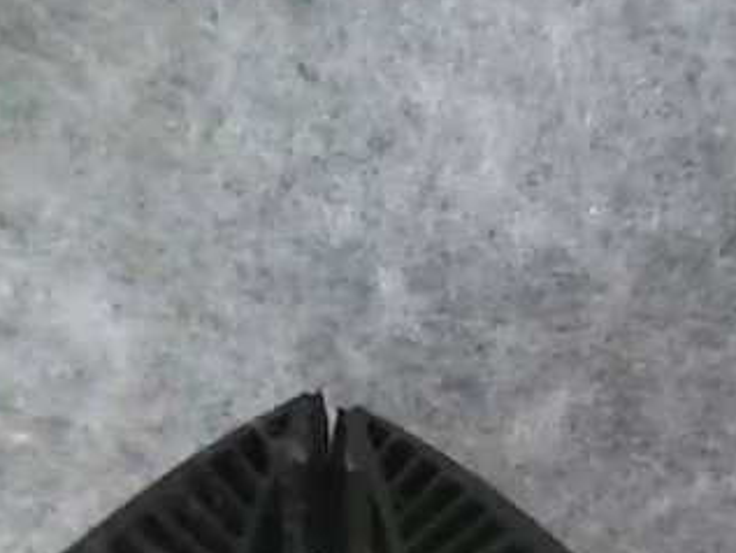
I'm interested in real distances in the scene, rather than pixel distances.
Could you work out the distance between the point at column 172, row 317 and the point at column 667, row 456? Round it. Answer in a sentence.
The estimated distance from the point at column 667, row 456 to the point at column 172, row 317 is 3 in.
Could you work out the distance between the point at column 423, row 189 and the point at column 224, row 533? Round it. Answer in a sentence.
The estimated distance from the point at column 224, row 533 to the point at column 423, row 189 is 2 in.
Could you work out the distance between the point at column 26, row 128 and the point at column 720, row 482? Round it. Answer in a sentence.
The estimated distance from the point at column 720, row 482 to the point at column 26, row 128 is 4 in.
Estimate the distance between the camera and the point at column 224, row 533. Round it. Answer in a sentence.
The camera sees the point at column 224, row 533 at a depth of 4 in.
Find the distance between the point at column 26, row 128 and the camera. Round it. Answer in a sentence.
Along the camera's viewing axis, the point at column 26, row 128 is 5 in out.
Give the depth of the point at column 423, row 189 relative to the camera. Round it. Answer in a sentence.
From where the picture was taken, the point at column 423, row 189 is about 5 in away.
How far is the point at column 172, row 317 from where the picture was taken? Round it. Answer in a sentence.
The camera's distance to the point at column 172, row 317 comes out to 5 in.
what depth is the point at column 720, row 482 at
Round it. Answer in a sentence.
From where the picture was taken, the point at column 720, row 482 is about 6 in away.
